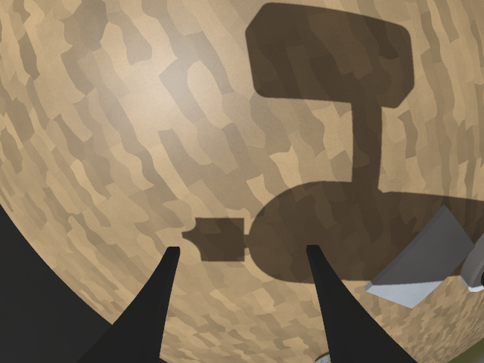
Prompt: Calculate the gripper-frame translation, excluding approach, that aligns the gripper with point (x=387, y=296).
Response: Right by 11.7 cm, down by 6.9 cm.

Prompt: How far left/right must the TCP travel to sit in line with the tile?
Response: Right by 13.8 cm.

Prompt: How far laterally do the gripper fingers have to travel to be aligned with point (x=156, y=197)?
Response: Left by 4.5 cm.

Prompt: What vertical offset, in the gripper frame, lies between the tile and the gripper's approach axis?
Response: Down by 3.3 cm.

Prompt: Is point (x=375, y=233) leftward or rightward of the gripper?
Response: Right.

